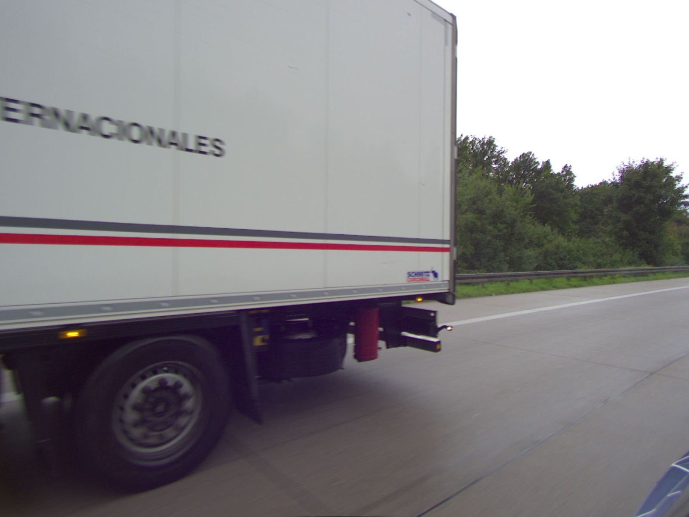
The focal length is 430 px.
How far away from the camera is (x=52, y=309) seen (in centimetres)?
219

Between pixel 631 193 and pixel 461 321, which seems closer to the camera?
pixel 461 321

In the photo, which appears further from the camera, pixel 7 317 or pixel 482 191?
pixel 482 191

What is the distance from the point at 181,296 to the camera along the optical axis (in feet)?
8.63

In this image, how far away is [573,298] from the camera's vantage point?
47.7 ft

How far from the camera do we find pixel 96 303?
2298 mm

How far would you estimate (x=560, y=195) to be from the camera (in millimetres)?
70425

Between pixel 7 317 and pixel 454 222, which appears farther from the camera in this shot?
pixel 454 222

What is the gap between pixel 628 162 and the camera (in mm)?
41466

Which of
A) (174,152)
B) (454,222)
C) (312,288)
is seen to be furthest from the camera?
(454,222)

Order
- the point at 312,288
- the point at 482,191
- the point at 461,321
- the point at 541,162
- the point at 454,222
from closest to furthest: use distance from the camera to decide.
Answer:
the point at 312,288 → the point at 461,321 → the point at 454,222 → the point at 482,191 → the point at 541,162

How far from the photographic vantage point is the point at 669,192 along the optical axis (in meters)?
35.9

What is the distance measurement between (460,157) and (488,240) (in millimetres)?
22297

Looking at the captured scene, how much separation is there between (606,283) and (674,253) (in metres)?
29.6

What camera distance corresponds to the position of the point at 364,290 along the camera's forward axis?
368cm

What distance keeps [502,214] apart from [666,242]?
72.9 feet

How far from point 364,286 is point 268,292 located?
3.32 feet

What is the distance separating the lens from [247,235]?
9.81 feet

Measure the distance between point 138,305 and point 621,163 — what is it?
4909 cm

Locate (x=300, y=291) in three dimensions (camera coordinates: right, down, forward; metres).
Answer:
(-0.32, 0.23, 3.14)

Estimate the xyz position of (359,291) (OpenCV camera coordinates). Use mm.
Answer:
(127, 271, 3658)

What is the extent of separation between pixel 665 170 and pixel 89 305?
151 ft

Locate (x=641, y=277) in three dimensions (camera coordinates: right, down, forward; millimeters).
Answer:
(18108, 1102, 26161)
